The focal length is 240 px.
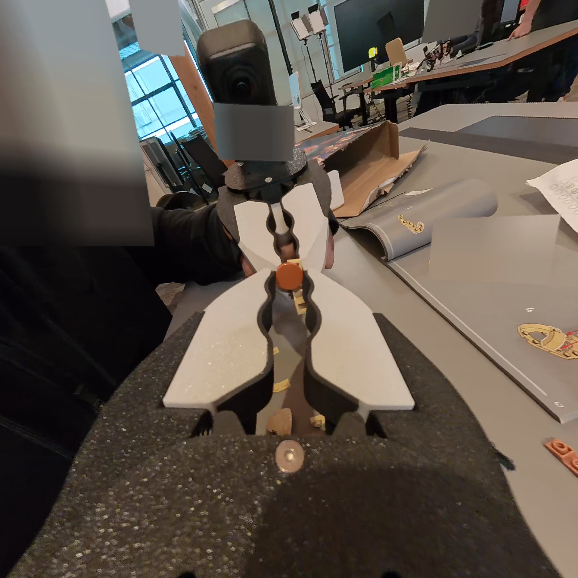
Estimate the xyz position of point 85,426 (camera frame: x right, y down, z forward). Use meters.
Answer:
(-0.169, 0.114, 0.201)

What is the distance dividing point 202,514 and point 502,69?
9.208 feet

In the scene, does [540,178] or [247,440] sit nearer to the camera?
[247,440]

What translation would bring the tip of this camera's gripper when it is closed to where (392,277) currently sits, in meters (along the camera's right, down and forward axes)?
(0.115, -0.004, 0.123)

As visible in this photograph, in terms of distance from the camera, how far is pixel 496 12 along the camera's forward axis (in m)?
2.40

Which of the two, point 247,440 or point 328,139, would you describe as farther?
point 328,139

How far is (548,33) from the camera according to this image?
169.1 centimetres

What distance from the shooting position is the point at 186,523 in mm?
41

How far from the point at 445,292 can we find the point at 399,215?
104mm

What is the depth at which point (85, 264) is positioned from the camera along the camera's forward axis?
0.848 feet

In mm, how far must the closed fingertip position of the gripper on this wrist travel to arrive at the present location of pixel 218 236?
202

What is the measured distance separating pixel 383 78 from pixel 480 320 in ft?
13.35

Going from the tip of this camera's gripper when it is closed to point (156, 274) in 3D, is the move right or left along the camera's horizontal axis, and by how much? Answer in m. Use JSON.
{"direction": "left", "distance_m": 0.209}

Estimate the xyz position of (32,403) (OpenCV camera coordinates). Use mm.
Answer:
(-185, 82, 175)

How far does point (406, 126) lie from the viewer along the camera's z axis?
0.69 meters

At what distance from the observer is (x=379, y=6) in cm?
425.7

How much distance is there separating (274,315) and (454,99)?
3094 mm

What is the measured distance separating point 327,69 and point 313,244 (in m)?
6.17

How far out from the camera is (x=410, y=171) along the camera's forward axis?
455mm

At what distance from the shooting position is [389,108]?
344.4 cm

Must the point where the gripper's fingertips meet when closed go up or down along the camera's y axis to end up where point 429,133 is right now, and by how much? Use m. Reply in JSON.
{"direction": "up", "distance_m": 0.359}

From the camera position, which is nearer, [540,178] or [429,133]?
[540,178]

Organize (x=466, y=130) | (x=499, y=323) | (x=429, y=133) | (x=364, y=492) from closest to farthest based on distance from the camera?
(x=364, y=492)
(x=499, y=323)
(x=466, y=130)
(x=429, y=133)

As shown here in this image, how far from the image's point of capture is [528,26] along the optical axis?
1.94 meters

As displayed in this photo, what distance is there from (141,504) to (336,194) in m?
0.45

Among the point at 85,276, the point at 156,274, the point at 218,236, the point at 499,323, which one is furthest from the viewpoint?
the point at 156,274

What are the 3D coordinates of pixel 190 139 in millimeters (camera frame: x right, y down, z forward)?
(-856, -1298, 2106)
